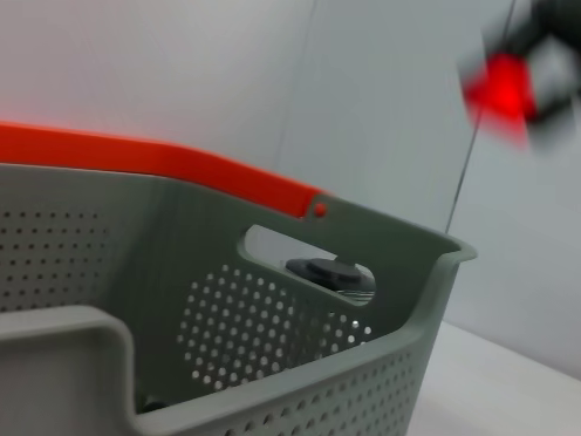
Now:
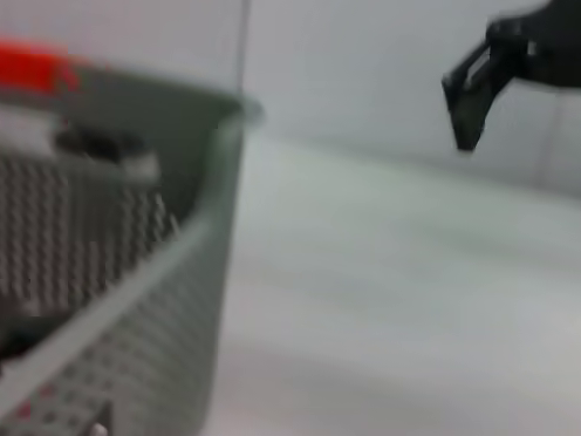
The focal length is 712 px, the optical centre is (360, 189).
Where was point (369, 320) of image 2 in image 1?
out of view
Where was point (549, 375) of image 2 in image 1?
out of view
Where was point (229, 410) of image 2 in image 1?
out of view
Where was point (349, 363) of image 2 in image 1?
out of view
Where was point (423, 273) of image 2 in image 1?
out of view
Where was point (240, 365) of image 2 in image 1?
out of view
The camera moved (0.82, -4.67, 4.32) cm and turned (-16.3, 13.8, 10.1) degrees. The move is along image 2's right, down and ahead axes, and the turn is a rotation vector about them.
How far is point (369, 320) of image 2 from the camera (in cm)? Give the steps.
Same point in image 1: out of view, so can't triangulate
Depth by eye ≈ 54.7 cm
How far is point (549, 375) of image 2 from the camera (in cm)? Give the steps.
Same point in image 1: out of view, so can't triangulate
Depth by eye ≈ 51.0 cm
